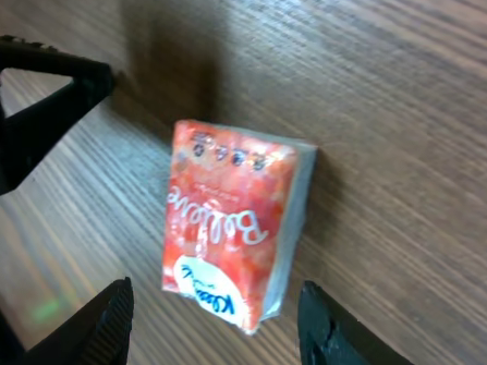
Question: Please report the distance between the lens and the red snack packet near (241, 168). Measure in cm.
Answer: 12.3 centimetres.

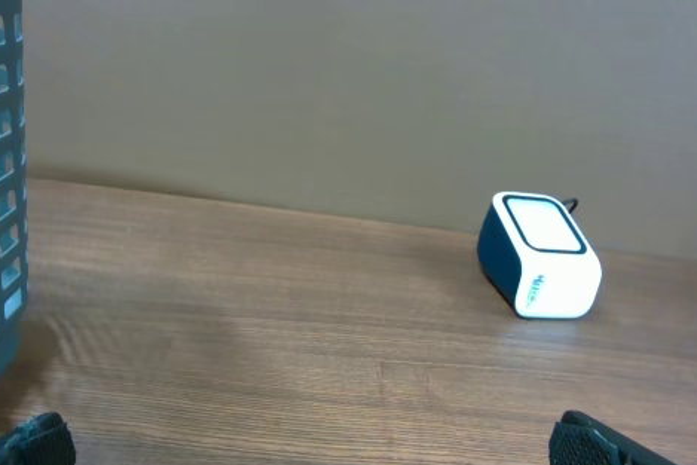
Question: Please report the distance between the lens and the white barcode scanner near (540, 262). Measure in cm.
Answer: 45.5 centimetres.

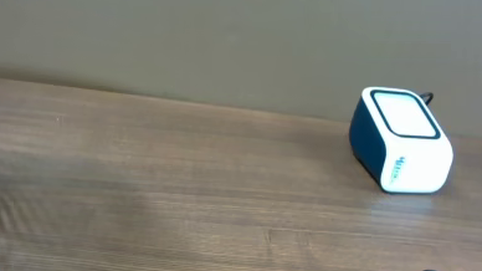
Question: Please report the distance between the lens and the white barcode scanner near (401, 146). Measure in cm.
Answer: 45.6 centimetres.

